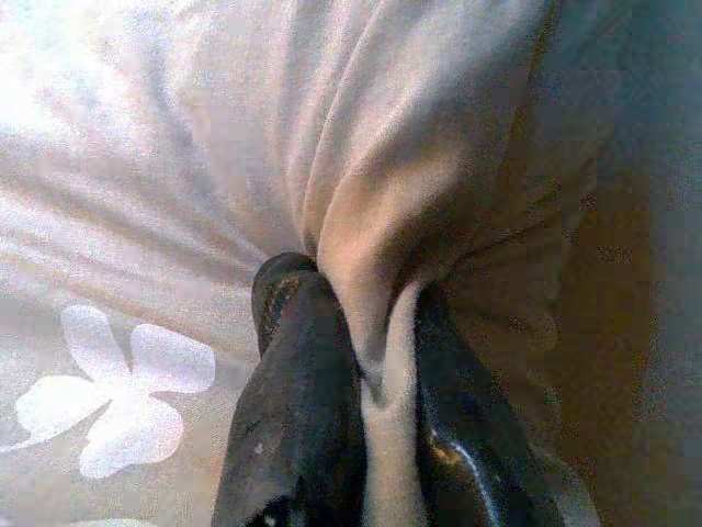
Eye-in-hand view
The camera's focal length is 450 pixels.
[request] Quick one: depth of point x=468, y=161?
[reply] 2.6 inches
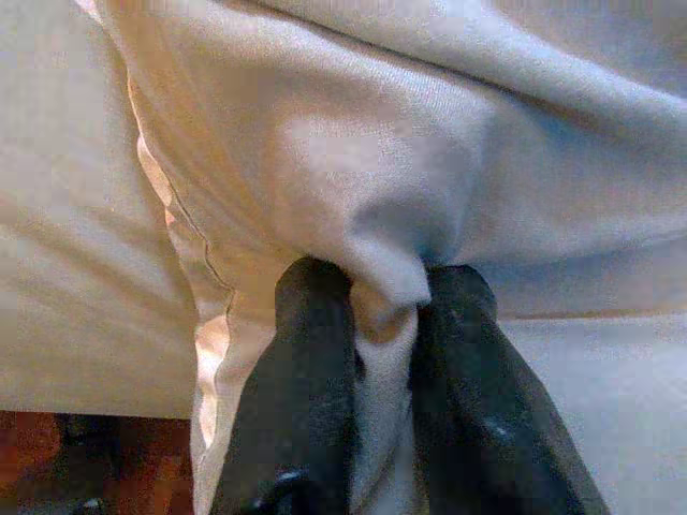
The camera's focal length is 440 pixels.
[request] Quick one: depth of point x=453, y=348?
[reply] 2.5 inches
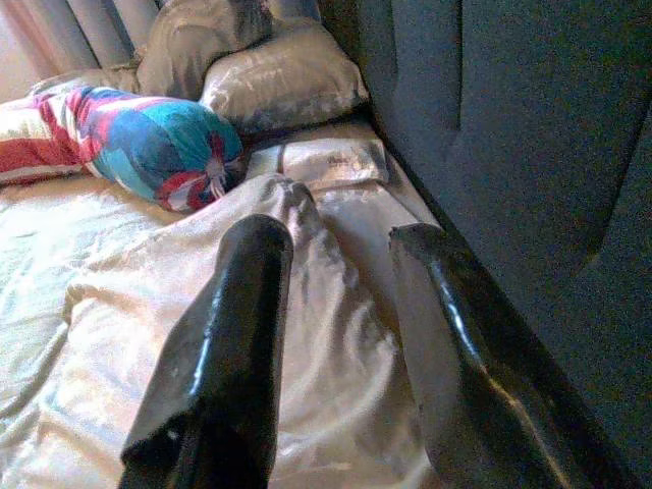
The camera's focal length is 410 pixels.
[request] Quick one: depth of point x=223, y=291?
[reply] 2.7 inches
